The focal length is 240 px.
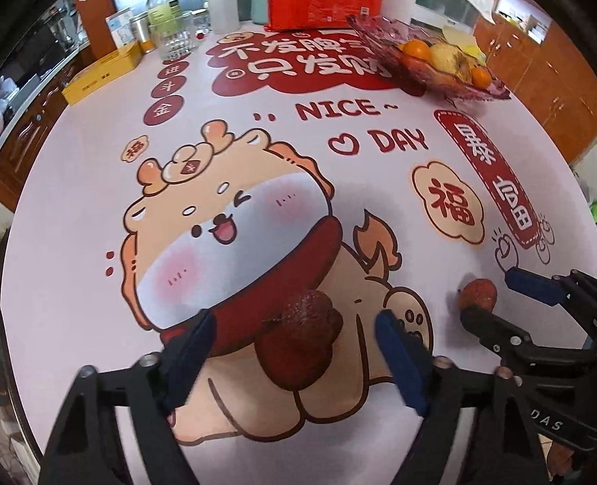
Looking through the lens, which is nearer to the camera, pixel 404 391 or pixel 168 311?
pixel 404 391

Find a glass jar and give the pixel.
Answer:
(172, 38)

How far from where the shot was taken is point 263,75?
0.248 metres

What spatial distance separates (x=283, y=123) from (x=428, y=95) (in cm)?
22.9

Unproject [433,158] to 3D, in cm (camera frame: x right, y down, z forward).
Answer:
(13.4, -8.4, 20.1)

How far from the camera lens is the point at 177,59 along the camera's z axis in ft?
0.946

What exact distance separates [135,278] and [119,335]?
0.147 feet

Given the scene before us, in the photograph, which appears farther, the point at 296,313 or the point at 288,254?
the point at 288,254

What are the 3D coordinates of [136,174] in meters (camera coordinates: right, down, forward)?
(-0.150, -0.065, 0.180)

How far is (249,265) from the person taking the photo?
0.152 m

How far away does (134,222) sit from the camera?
0.527ft

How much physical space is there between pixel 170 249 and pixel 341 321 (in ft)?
0.413

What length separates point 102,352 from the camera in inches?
4.68

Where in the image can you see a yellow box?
(102, 76)

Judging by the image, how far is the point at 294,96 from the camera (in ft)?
0.745

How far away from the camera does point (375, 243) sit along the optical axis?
0.161 meters

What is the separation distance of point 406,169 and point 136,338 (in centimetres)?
25.3

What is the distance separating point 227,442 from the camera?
10.5cm

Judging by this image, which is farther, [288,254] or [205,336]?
[288,254]
